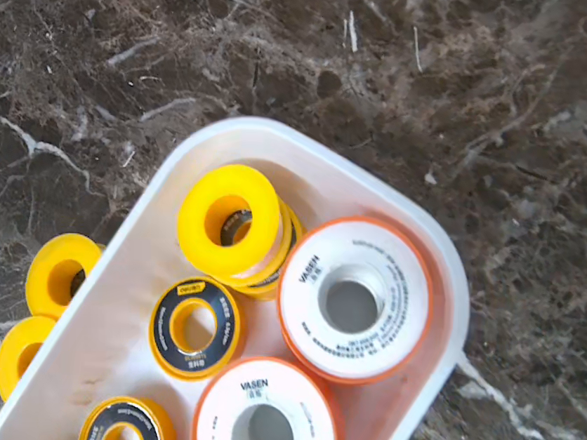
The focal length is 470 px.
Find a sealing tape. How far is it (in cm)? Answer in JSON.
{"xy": [354, 288], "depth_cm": 22.3}
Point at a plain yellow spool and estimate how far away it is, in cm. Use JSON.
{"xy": [27, 337], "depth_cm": 29.1}
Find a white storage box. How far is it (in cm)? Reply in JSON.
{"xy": [92, 363], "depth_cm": 27.4}
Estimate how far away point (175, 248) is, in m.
0.277
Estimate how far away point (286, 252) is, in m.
0.253
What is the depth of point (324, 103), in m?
0.296
